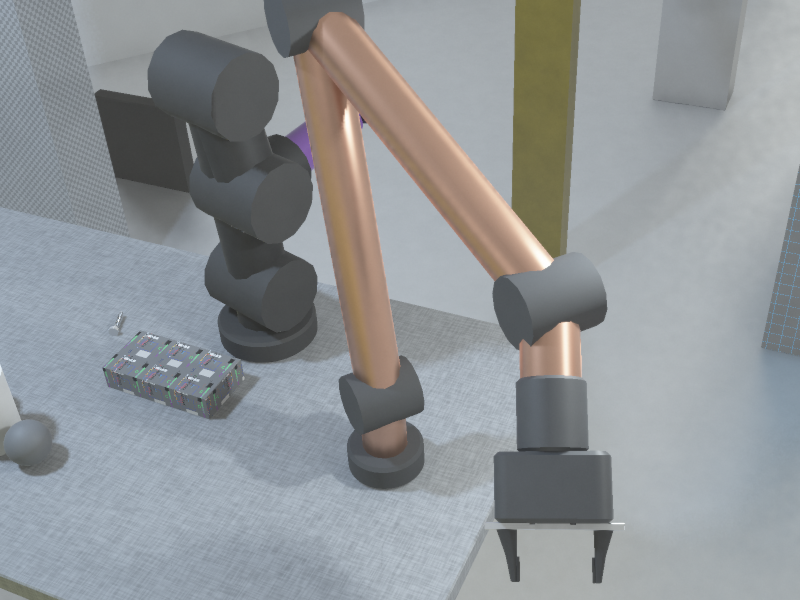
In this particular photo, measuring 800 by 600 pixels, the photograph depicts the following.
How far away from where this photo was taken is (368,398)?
1149mm

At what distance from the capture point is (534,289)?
0.89 meters

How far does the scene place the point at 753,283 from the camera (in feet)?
8.98

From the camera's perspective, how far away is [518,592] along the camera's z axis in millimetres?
1999

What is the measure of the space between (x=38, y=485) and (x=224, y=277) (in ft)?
1.15

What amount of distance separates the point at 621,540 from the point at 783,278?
757mm

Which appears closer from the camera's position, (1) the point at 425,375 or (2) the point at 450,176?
(2) the point at 450,176

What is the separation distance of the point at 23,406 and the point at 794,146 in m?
2.68

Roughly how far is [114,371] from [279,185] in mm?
348

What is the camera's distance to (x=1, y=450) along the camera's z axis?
1296mm

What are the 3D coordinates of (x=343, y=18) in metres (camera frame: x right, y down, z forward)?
(-0.053, -0.265, 0.972)

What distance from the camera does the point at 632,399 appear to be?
7.906ft

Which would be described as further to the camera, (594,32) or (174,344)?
(594,32)

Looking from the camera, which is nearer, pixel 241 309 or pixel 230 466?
pixel 230 466

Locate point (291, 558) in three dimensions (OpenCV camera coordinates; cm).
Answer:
(-12.1, 28.7, 114.8)

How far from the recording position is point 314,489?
4.029ft

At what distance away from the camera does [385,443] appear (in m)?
1.20
